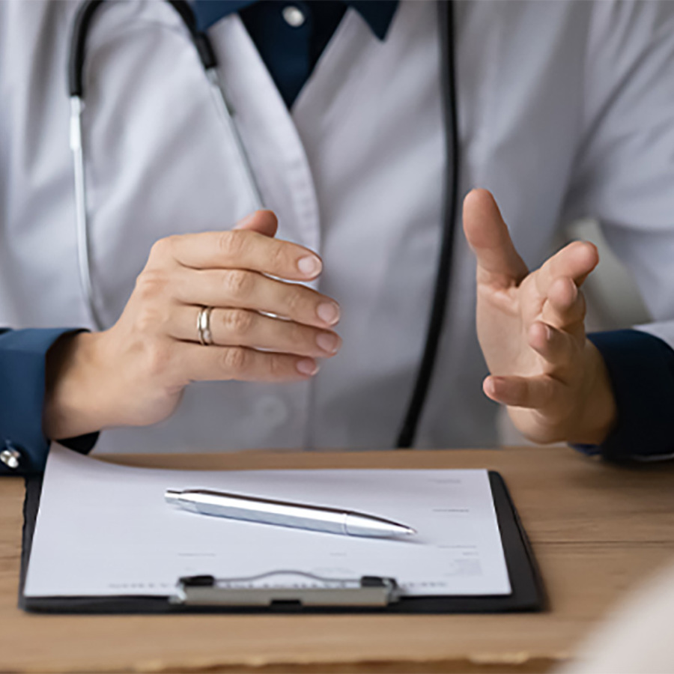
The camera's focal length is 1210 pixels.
Operator: Do you know how wide the silver pen at (283, 514) is in millimeters? A rough figure will do.
Robot: 11 mm
Operator: What's the straight distance from the silver pen at (283, 514) over to the clipboard clip at (285, 591)?
A) 179 mm
B) 59 mm
C) 103 mm
D) 310 mm
Robot: B) 59 mm
Operator: Depth of the clipboard clip at (285, 591) from the viewer?
A) 517 mm
B) 933 mm
Robot: A) 517 mm
Operator: how long is the clipboard clip at (285, 591) actually, not in the image
A) 31 mm
B) 55 mm
C) 98 mm
Robot: C) 98 mm
